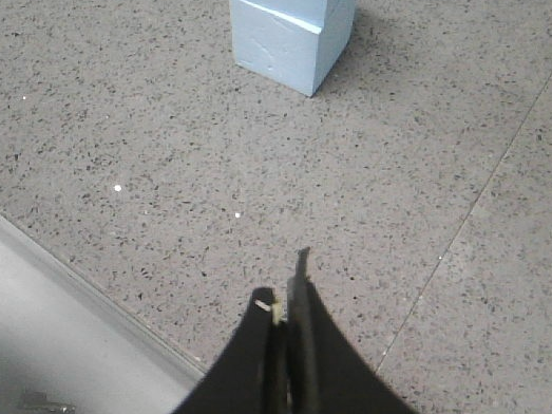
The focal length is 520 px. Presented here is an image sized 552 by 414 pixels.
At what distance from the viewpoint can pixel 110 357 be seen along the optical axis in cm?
102.7

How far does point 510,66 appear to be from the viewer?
0.356 meters

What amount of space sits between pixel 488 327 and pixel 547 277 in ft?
0.154

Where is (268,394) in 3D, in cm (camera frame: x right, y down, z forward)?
(-0.1, 2.7, 7.8)

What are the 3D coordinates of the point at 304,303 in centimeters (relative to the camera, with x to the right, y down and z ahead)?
(0.6, 1.9, 10.3)

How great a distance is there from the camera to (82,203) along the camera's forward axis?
305 mm

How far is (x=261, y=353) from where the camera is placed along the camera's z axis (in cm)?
8.6

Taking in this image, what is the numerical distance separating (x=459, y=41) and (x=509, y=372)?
22.2 cm

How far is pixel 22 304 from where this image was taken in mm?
1071

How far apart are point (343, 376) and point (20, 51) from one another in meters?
0.357

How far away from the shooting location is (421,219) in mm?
304

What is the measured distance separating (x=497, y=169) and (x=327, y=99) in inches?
4.49

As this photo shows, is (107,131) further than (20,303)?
No

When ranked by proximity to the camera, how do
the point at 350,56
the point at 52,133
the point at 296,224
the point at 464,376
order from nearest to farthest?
the point at 464,376, the point at 296,224, the point at 52,133, the point at 350,56

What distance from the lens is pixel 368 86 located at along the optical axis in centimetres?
34.6

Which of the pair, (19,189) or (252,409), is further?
(19,189)

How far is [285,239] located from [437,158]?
0.109 metres

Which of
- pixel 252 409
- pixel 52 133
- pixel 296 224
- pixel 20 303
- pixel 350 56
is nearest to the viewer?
pixel 252 409

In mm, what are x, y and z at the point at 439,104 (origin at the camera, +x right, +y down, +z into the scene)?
(108, -68, 341)

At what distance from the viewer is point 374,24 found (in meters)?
0.370

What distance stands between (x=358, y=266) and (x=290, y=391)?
19.2 centimetres

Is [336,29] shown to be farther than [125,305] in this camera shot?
Yes

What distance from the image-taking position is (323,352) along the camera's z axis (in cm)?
8.5
